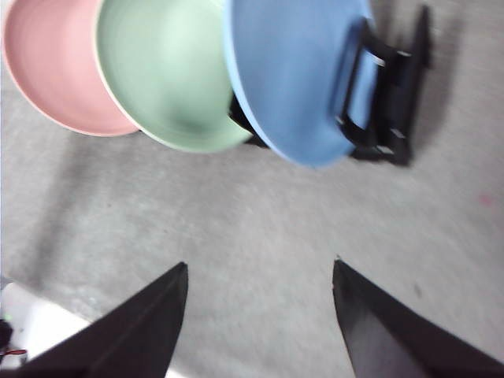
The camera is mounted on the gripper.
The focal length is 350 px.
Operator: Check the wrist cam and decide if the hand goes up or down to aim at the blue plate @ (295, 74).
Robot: Up
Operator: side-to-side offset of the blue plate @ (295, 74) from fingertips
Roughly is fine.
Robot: Right: 3 cm
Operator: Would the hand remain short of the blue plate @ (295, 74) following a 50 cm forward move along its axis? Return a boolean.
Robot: False
